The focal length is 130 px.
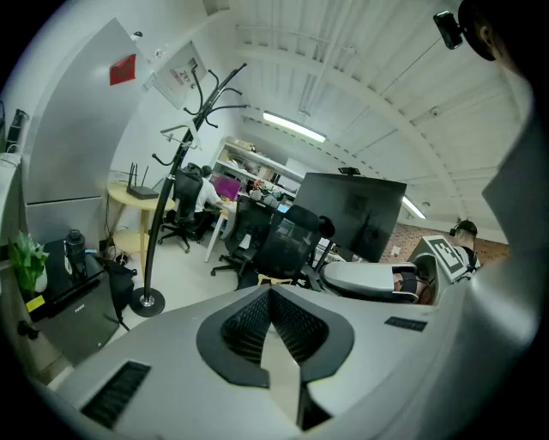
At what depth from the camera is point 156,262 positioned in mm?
1123

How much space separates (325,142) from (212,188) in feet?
8.860

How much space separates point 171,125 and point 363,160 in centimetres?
363.3

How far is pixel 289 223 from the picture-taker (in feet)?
4.129

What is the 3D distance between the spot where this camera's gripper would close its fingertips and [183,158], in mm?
801

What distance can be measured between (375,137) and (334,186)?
1.608 m

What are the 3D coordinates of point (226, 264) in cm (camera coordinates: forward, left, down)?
(180.7, 66.5, 71.0)

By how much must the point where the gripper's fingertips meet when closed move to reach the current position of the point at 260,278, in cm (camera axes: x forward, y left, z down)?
(90.9, 10.2, 45.9)

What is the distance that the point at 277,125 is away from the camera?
2.843 m

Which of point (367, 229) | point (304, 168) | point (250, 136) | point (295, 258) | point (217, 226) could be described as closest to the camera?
point (367, 229)

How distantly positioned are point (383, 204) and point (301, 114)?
2350mm

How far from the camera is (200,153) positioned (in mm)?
1982

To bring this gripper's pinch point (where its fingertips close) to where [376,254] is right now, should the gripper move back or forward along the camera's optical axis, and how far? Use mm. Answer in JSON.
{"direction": "forward", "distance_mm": 711}

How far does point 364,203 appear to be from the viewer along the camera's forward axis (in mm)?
1026

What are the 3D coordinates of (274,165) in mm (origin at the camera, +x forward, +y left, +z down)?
(2607, -69, -1074)

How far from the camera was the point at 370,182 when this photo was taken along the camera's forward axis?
1.027 m

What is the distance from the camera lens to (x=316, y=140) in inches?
110.93

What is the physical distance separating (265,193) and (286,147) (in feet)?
8.154

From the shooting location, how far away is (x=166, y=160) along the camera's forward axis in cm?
122.1

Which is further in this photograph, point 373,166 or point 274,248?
point 373,166

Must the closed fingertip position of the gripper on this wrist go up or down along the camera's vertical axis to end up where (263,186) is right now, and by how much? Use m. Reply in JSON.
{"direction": "up", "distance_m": 0.340}

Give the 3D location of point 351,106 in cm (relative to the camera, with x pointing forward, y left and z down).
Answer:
(143.7, -121.8, -167.8)

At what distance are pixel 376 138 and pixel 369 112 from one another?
0.617 m

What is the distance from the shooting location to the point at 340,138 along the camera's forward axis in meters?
2.308

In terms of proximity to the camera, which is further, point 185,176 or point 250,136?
point 250,136

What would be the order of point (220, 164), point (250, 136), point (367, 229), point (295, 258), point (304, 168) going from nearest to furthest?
point (367, 229)
point (295, 258)
point (220, 164)
point (250, 136)
point (304, 168)

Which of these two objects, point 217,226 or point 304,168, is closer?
point 217,226
